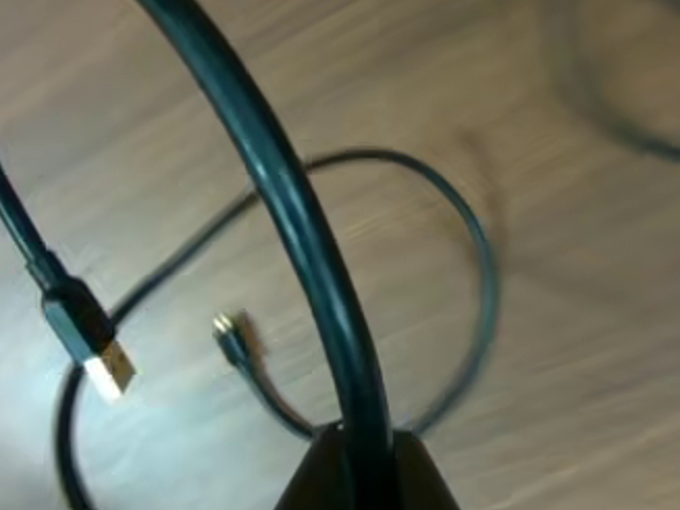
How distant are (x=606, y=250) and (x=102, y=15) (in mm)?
325

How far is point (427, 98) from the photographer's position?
35.2 cm

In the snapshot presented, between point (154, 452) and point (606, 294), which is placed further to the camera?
point (154, 452)

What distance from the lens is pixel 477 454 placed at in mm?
338

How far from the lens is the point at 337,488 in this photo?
0.250 ft

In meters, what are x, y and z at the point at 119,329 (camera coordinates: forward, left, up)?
(0.399, 0.127, -0.043)

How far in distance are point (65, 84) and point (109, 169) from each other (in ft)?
0.213

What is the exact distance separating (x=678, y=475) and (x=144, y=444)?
0.917ft

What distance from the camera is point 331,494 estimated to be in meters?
0.074

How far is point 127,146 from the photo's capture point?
40.5cm

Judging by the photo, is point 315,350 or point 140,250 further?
point 140,250

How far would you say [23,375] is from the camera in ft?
1.372

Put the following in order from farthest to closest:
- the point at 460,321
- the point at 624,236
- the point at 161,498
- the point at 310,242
the point at 161,498 → the point at 460,321 → the point at 624,236 → the point at 310,242

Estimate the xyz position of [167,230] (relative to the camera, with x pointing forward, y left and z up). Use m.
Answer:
(0.394, 0.099, 0.015)

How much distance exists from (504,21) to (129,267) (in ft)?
0.825

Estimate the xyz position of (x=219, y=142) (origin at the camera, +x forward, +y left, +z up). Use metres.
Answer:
(0.387, 0.069, 0.065)

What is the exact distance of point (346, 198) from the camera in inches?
14.31

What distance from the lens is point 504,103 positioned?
0.341 metres

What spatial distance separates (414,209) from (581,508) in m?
0.166

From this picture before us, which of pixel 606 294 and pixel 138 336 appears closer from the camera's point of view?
pixel 606 294

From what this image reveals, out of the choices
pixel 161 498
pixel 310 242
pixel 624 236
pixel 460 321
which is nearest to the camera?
pixel 310 242

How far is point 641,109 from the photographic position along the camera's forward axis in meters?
0.320

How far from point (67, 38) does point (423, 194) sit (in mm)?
248
